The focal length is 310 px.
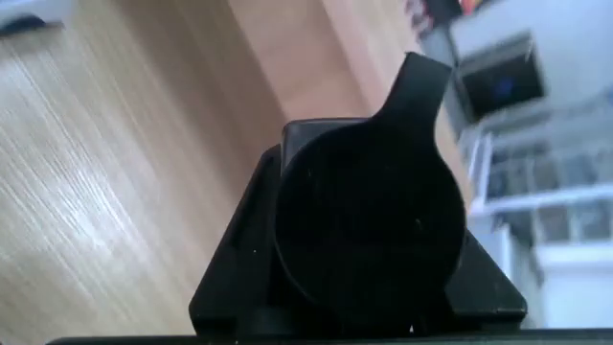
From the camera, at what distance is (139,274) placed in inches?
13.84

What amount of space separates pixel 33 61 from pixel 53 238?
0.181 meters

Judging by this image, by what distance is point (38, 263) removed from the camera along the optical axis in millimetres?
291

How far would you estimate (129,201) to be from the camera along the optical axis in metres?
0.360

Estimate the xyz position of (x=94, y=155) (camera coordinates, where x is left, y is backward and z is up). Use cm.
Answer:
(23.4, -34.3, 1.7)

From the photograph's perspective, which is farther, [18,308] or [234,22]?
[234,22]

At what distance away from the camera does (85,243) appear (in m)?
0.322

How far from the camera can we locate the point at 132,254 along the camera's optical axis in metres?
0.351

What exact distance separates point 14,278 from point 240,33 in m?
0.417

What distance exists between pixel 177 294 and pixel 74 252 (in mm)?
122

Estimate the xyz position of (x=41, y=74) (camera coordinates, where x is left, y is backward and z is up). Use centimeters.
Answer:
(27.5, -32.2, 10.1)

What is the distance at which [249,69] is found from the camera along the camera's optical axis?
1.680 feet

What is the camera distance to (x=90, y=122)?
346 millimetres

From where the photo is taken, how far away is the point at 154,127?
39.4 centimetres

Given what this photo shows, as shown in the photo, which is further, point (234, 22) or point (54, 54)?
point (234, 22)

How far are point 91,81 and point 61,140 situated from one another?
78mm

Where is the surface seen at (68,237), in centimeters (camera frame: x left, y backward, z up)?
(24.0, -31.2, -6.6)

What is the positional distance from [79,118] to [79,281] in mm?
172

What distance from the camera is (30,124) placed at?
306 millimetres

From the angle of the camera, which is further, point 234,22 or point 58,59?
point 234,22

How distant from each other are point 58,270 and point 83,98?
0.604 feet
